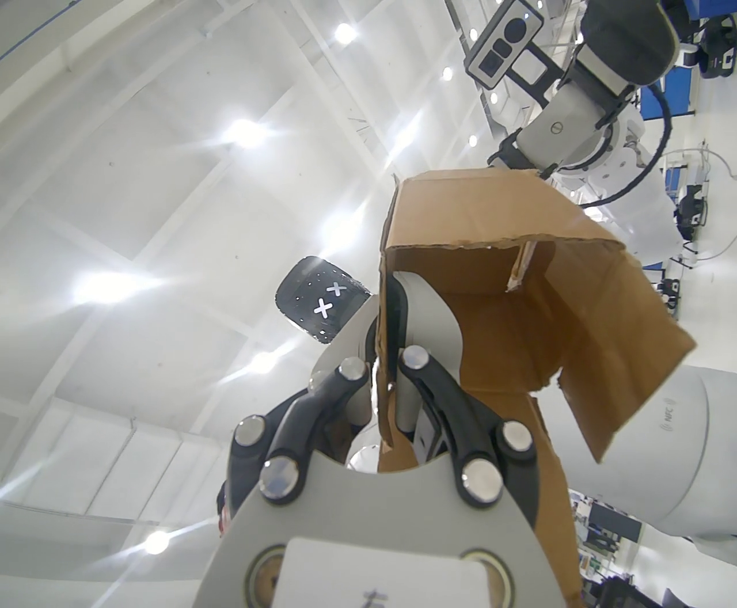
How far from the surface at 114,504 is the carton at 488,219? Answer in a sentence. The surface at 114,504 lies at a distance from the carton at 488,219 of about 5.66 metres.
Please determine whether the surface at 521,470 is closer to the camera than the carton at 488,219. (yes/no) yes
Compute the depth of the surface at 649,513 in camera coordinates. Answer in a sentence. The surface at 649,513 sits 0.31 metres from the camera.
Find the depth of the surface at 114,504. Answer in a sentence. The scene depth at the surface at 114,504 is 3.27 metres.
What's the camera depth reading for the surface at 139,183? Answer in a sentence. Seen from the camera, the surface at 139,183 lies at a depth of 3.00 metres.
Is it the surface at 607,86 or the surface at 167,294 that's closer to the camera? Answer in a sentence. Between the surface at 607,86 and the surface at 167,294, the one more in the foreground is the surface at 607,86.
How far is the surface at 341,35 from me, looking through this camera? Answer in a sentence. Along the camera's viewing axis, the surface at 341,35 is 3.55 metres out.
